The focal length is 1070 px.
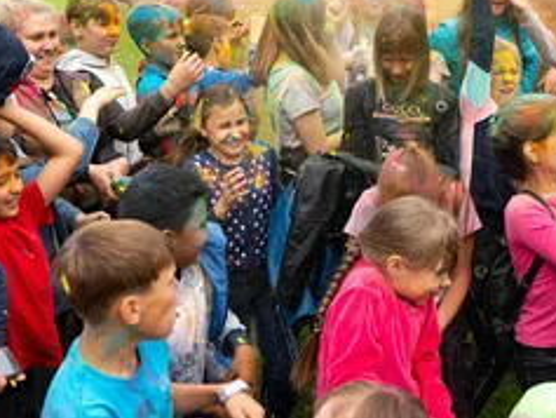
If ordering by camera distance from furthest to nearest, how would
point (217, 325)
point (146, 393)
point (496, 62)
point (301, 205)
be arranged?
point (496, 62), point (301, 205), point (217, 325), point (146, 393)

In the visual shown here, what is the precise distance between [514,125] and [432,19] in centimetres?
362

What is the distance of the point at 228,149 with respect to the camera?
15.9 ft

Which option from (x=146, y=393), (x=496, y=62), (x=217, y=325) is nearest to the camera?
(x=146, y=393)

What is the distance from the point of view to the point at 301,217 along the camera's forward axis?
475 centimetres

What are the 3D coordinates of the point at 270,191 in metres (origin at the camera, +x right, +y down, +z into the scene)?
(-0.03, -0.08, 4.98)

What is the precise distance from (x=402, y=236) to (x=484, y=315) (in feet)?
5.15

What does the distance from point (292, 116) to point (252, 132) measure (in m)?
0.48

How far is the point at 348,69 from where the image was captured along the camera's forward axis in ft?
21.7

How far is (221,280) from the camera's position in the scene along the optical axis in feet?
13.1

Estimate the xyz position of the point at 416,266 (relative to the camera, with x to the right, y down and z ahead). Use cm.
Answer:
(44, 18, 342)

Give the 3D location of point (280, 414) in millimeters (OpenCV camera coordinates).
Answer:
(18, 972, 5186)

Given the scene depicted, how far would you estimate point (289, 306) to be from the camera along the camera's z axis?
4894mm

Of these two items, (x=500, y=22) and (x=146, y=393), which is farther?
(x=500, y=22)

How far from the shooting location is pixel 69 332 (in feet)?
15.4

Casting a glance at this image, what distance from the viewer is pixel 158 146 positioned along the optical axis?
5.44 metres

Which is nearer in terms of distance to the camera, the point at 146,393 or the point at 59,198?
the point at 146,393

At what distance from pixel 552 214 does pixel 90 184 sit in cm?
211

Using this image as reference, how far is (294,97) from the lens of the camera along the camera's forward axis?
537 cm

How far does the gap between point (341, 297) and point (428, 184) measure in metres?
0.82

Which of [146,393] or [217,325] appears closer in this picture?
[146,393]

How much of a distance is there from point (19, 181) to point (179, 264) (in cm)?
88

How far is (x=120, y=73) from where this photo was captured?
624 cm
